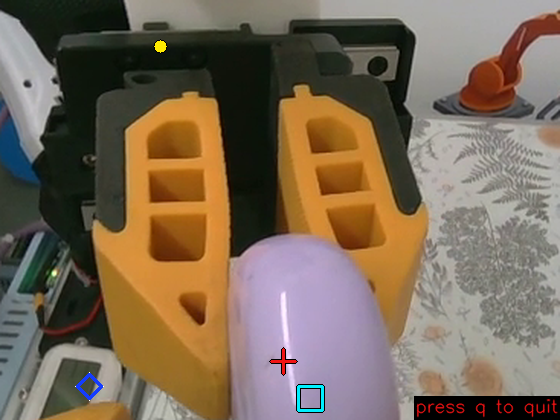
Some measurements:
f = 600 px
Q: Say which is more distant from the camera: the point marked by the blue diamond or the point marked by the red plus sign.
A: The point marked by the blue diamond
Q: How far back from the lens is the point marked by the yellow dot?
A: 15 cm
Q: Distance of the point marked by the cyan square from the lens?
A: 8 cm
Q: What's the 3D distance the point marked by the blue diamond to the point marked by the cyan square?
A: 37 cm
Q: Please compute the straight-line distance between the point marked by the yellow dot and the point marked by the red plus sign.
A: 9 cm
